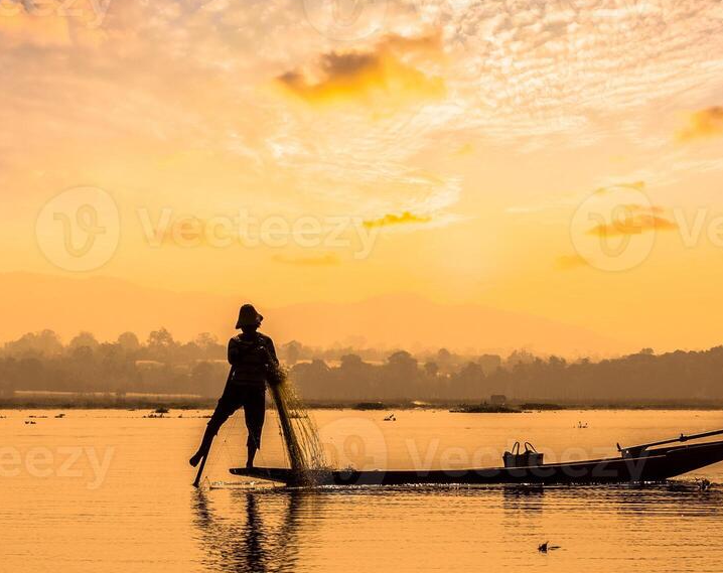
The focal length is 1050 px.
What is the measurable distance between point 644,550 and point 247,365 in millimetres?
15977

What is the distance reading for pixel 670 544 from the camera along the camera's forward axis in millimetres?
28052

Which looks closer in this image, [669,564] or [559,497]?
[669,564]

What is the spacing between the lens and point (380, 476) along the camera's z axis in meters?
43.4

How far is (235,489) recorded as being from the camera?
44.4 m

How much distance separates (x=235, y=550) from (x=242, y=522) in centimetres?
631

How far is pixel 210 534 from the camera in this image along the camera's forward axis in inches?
1149

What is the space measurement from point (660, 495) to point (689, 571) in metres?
20.0

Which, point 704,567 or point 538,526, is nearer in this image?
point 704,567

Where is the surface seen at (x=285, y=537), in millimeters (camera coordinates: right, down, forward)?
(-2073, 6786, 28598)

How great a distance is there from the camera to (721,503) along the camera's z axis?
40.1 meters

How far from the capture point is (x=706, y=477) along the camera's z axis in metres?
55.8

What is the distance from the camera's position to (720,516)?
35.5 metres

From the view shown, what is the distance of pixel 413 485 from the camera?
45531 mm

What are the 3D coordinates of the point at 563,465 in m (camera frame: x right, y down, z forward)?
(8.51, 7.60, 45.46)

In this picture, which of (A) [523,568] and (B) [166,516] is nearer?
(A) [523,568]

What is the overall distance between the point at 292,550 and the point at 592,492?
852 inches

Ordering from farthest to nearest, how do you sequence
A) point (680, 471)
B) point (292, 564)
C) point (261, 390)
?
point (680, 471) → point (261, 390) → point (292, 564)

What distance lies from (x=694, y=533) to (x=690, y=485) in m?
18.1

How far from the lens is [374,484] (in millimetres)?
43979

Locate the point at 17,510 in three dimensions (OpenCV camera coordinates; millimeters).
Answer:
(-12064, 7856, 36499)

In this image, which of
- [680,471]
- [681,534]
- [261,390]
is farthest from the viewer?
[680,471]

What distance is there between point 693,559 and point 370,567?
7.83 meters
